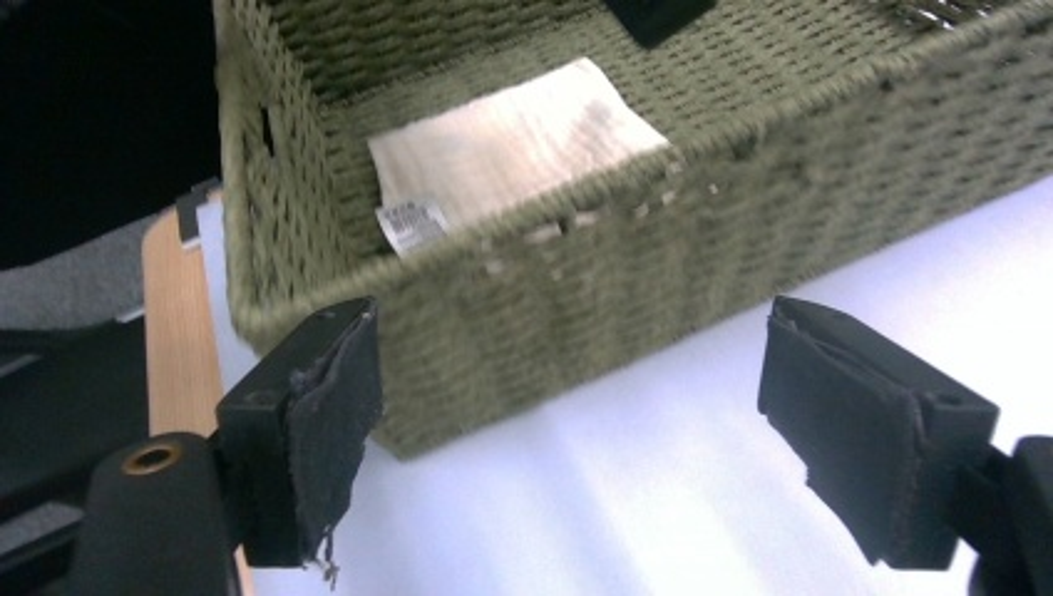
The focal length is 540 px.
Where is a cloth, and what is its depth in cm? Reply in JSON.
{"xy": [510, 137], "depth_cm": 29.2}
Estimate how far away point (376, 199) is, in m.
0.31
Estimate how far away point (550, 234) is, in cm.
14.6
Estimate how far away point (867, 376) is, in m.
0.07
